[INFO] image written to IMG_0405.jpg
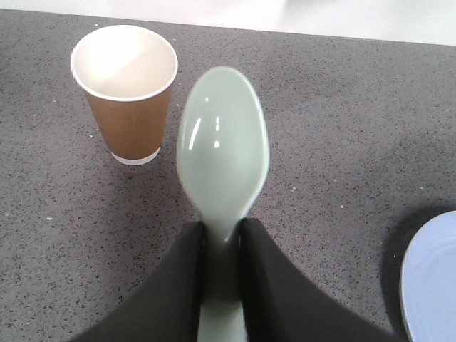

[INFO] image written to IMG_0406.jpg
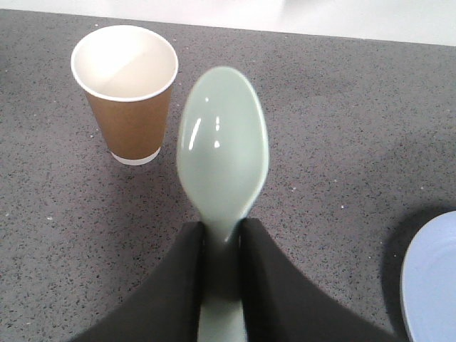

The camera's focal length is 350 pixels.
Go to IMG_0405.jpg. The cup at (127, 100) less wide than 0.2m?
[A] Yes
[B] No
[A] Yes

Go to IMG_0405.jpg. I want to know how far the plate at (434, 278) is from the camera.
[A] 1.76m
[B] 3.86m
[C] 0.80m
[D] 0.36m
[D] 0.36m

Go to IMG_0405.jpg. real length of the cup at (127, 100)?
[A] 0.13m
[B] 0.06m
[A] 0.13m

